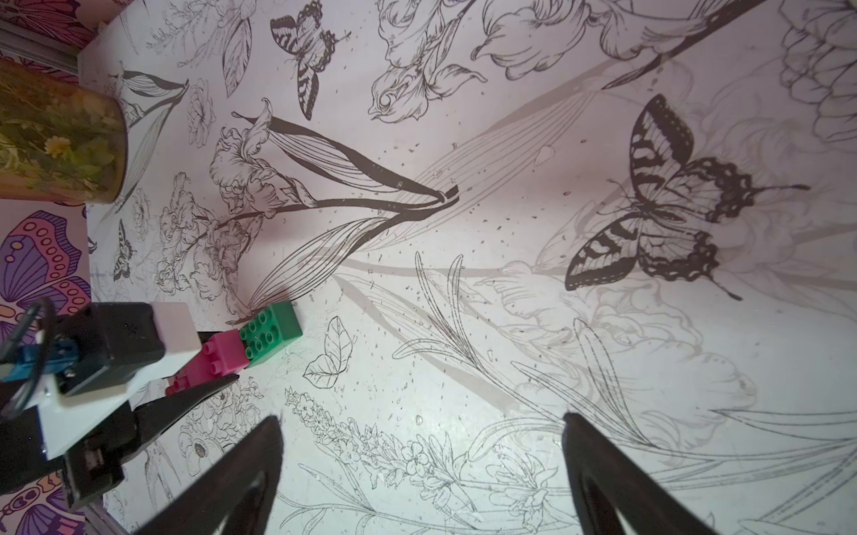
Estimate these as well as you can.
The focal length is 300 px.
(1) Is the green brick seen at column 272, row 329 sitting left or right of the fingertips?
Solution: I'd say left.
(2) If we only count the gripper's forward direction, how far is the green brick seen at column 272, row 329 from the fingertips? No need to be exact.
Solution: Around 5 in forward.
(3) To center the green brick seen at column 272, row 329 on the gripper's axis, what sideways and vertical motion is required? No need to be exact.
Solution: You'd move 5 in left and 3 in down.
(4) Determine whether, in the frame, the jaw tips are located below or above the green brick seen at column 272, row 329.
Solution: In the frame, the jaw tips are below the green brick seen at column 272, row 329.
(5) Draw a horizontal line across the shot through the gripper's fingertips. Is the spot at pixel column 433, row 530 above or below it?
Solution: In the shot, the spot at pixel column 433, row 530 is below the gripper's fingertips.
